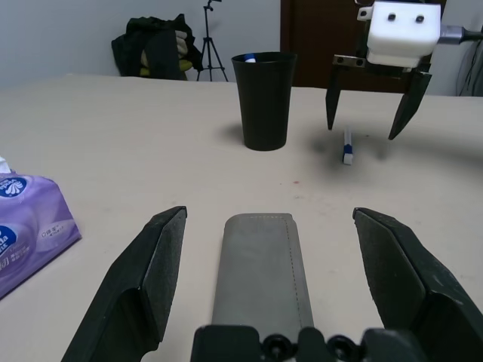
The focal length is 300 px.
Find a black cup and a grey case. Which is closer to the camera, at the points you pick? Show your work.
Black cup: pixel (264, 81), depth ~ 34.9 cm
Grey case: pixel (262, 293), depth ~ 17.7 cm
Comparison: 17.7 < 34.9
Closer: grey case
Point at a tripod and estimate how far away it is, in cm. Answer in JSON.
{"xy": [208, 43], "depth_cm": 232.8}
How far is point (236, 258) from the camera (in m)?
0.202
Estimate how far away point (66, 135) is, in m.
0.509
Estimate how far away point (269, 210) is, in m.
0.292
